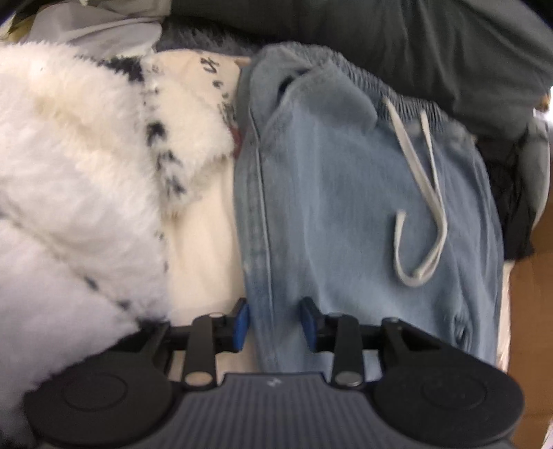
[request] How far is it from the drawstring @ (442,224) over to the cream blanket @ (204,256)?
[reply] 261 millimetres
[request] The spot at (92,254) vs the spot at (373,182): is the first one farther from the camera? Reply YES or NO.
[reply] NO
[request] Out of the drawstring @ (442,224) and the cream blanket @ (204,256), which one is the farther away?
[reply] The drawstring
[request] Estimate the camera's range to the spot at (161,332).
[reply] 80 millimetres
[request] what is distance of the spot at (270,194) to the camera
[reply] 172 millimetres
